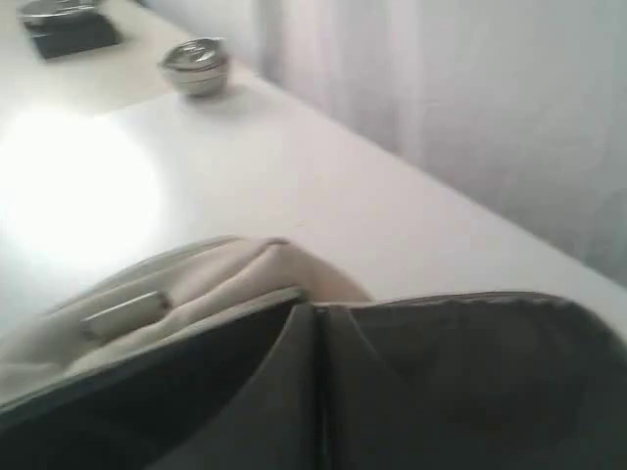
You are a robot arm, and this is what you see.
Kindly provide the distance between the point at 506,193 and the point at 324,70.
(1) 264 mm (2) 478 mm (3) 146 mm (4) 81 mm
-> (2) 478 mm
Which one is farther, camera-wise: the point at 222,437 or the point at 50,232?
(1) the point at 50,232 (2) the point at 222,437
-> (1) the point at 50,232
How far into the scene is the point at 76,143, counting from the camera?
(1) 944 mm (2) 1591 mm
-> (1) 944 mm
i need the depth for the point at 506,193
(1) 3061 mm (2) 333 mm (3) 1461 mm (4) 697 mm
-> (4) 697 mm
Tell me how far into the scene the point at 324,70 sits, measured from the camera.
(1) 576 mm (2) 1002 mm
-> (2) 1002 mm
Give me the range from the camera to the point at 510,253.
(1) 921 mm (2) 549 mm (3) 327 mm
-> (2) 549 mm
